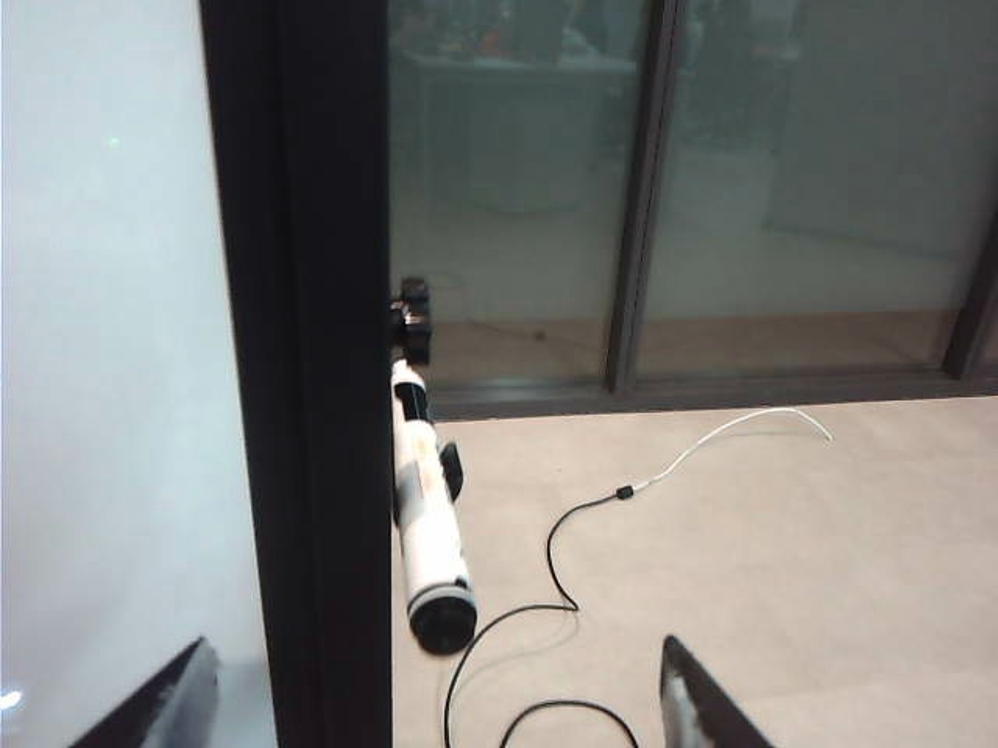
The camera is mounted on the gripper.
Query: Tell me if the tool tip is pointed at the marker pen seen at (423,515) with no more than 3.8 centimetres of miss. Answer yes or no.
Result: no
Query: how far forward must the claw go to be level with the marker pen seen at (423,515)
(in centimeters) No need to be exact.
Result: approximately 8 centimetres
